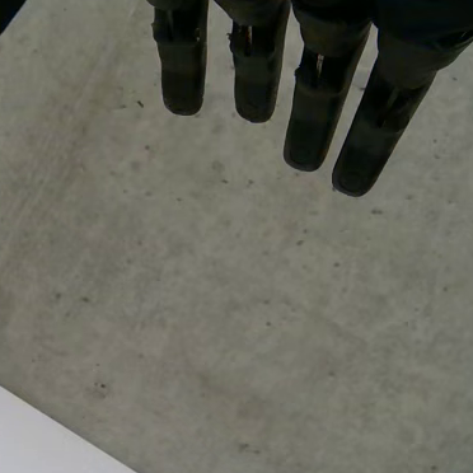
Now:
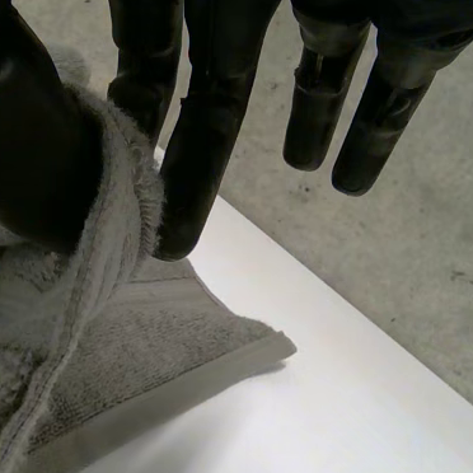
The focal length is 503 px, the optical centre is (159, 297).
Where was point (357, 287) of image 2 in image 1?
[164, 470]
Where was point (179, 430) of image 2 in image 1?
out of view
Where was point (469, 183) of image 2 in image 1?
[235, 369]
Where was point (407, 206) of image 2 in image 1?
[190, 393]
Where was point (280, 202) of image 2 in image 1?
[80, 400]
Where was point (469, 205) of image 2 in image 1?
[239, 387]
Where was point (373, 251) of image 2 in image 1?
[170, 435]
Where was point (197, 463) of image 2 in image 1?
out of view
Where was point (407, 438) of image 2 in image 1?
out of view
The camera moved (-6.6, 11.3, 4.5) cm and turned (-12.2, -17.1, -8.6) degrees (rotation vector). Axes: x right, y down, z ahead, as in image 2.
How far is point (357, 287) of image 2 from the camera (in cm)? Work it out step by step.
In image 1: (164, 470)
Lens distortion: small
Without the rotation = (164, 470) rotated by (12.2, 17.1, 8.6) degrees = (297, 371)
Disparity in y = 371 - 287 = 84 px
Pixels from centre = 371 - 297 = 74 px
Depth = (focal length * move down - pixels from centre * move ahead) / disparity = (503 * 11.3 - 74 * 4.5) / 84 = (5683.9 - 333) / 84 = 5350.9 / 84 = 63.7 cm
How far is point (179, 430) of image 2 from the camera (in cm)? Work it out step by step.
In image 1: out of view, so can't triangulate
Depth: about 27.5 cm
